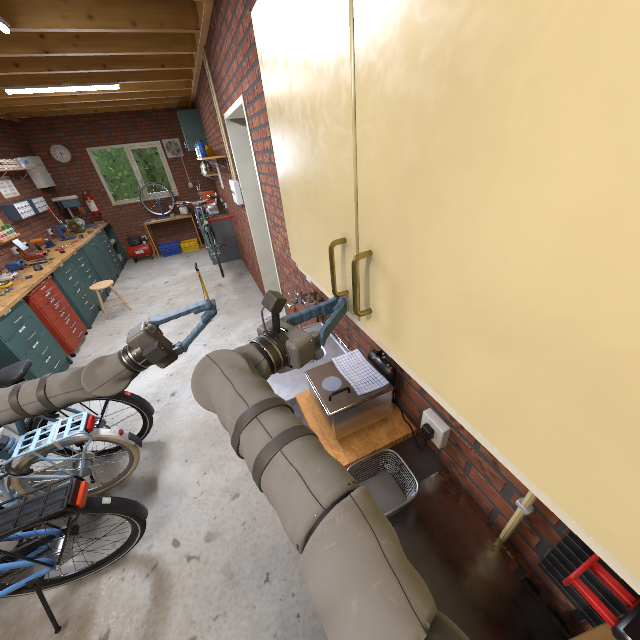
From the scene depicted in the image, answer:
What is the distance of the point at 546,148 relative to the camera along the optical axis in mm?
171

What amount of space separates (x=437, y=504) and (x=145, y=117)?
23.927 ft

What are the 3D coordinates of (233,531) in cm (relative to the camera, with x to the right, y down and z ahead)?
(-49.2, 120.4, 154.1)

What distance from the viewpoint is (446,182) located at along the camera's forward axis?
24.6 cm

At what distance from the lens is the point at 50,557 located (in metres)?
1.216

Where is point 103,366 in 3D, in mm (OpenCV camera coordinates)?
(-436, 94, 545)

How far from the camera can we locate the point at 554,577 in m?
0.577

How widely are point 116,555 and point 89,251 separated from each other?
14.810 ft

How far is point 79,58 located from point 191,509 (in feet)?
13.507

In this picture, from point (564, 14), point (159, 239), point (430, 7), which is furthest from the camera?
point (159, 239)

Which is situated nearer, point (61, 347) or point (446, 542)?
point (446, 542)

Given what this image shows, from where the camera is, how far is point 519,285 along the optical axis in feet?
0.698

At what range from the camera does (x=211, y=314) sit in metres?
0.592

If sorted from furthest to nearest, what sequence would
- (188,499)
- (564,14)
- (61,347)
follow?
(61,347)
(188,499)
(564,14)

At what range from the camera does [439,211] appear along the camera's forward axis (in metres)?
0.263

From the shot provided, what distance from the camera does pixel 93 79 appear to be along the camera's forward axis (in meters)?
3.074

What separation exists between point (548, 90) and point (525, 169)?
0.042 metres

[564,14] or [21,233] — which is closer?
[564,14]

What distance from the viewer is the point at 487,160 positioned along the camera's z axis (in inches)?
8.14

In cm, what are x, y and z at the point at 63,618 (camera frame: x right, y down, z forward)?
(-124.2, 144.5, 131.0)

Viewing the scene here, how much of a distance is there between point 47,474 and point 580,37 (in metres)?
2.561

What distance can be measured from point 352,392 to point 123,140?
273.22 inches
